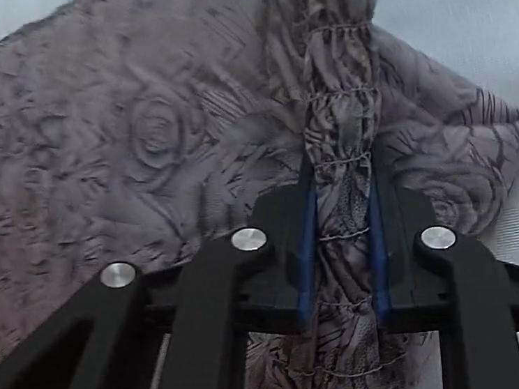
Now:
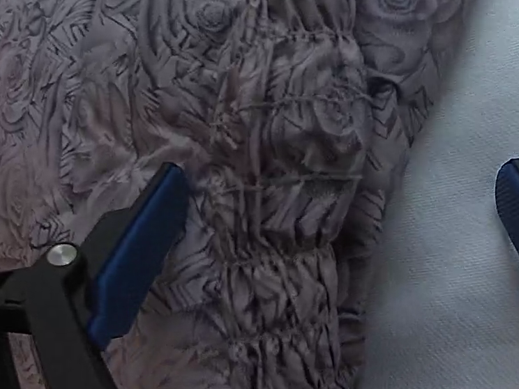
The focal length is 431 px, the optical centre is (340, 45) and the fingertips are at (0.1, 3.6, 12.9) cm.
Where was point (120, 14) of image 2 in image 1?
[149, 193]
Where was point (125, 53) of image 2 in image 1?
[159, 240]
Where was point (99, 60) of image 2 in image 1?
[127, 239]
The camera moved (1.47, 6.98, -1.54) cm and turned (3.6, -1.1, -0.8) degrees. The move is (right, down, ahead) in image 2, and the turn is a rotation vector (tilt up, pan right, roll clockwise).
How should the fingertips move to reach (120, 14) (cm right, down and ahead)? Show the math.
Same point in image 1: (149, 193)
Lens distortion: too large to triangulate
Estimated depth ≈ 14.9 cm
Right of the camera ≈ -8.4 cm
Down from the camera ≈ -1.2 cm
Offset = (right, down, depth) − fingertips = (-8.4, -1.2, 14.9) − (0.1, 3.6, 12.9) = (-8.5, -4.8, 2.0) cm
Is that point where the fingertips would close? no
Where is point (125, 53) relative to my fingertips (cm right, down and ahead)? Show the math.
Same point in image 1: (159, 240)
Lens distortion: too large to triangulate
Estimated depth ≈ 13.8 cm
Right of the camera ≈ -7.6 cm
Down from the camera ≈ 0.3 cm
Offset = (right, down, depth) − fingertips = (-7.6, 0.3, 13.8) − (0.1, 3.6, 12.9) = (-7.7, -3.3, 0.9) cm
Is that point where the fingertips would close? no
